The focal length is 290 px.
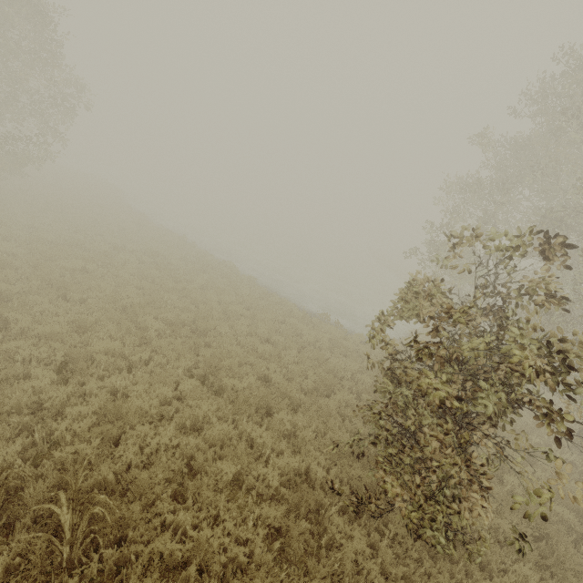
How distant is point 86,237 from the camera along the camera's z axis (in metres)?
16.7

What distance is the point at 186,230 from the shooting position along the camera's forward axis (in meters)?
28.0

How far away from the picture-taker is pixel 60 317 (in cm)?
842

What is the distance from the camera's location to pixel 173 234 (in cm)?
2231

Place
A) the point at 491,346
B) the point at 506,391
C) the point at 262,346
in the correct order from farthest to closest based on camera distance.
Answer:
the point at 262,346
the point at 506,391
the point at 491,346

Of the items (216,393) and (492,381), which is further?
(216,393)

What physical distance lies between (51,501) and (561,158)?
18685mm

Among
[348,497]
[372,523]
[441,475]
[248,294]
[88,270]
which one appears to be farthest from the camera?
[248,294]

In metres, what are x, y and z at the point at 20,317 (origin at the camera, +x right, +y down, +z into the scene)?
(-7.21, 0.69, 7.76)

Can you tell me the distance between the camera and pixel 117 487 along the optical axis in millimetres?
5094

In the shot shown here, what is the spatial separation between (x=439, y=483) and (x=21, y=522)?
6004mm

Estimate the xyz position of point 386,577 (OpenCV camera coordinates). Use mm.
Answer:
(1699, 5097, 5203)

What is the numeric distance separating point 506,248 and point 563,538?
7.83 metres

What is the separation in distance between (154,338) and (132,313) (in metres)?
1.40

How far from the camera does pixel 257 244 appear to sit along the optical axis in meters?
33.9

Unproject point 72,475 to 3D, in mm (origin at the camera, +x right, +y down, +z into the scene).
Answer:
(-3514, 2944, 4676)

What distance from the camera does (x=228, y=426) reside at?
702 centimetres

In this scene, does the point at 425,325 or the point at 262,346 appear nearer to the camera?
the point at 425,325

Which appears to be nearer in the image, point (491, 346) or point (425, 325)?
point (491, 346)

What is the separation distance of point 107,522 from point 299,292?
1668 cm

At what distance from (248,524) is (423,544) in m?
3.50

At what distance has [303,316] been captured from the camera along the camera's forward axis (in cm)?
1447

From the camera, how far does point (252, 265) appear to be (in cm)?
2334
